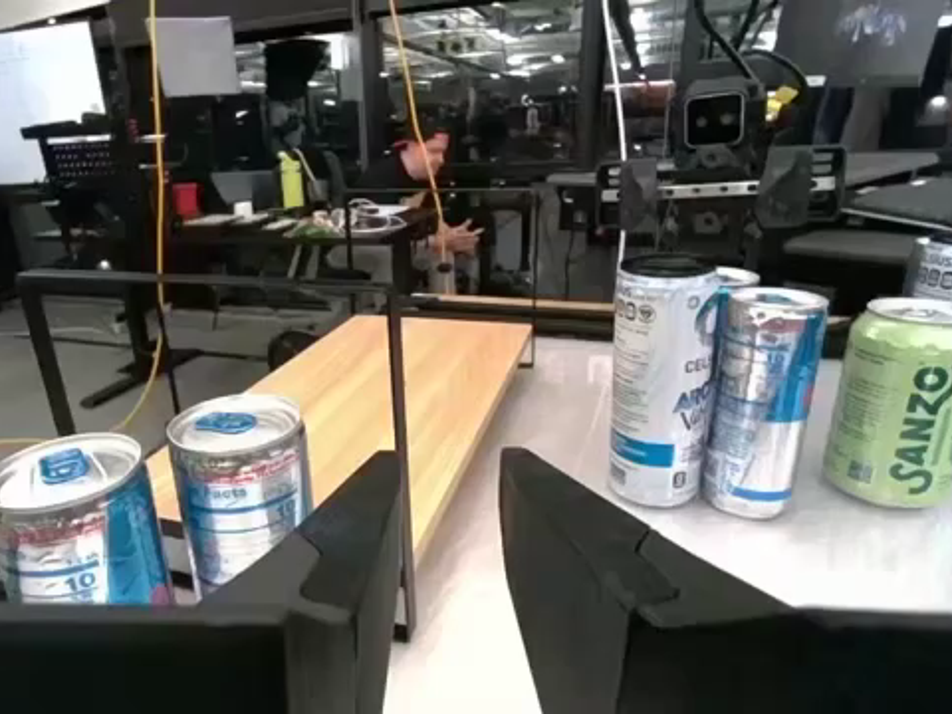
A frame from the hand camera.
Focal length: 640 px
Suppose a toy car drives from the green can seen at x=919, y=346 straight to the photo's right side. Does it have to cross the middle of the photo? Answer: no
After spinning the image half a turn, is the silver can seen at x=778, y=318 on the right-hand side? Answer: no
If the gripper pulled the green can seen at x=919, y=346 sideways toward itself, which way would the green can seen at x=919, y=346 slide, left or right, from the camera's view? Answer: left
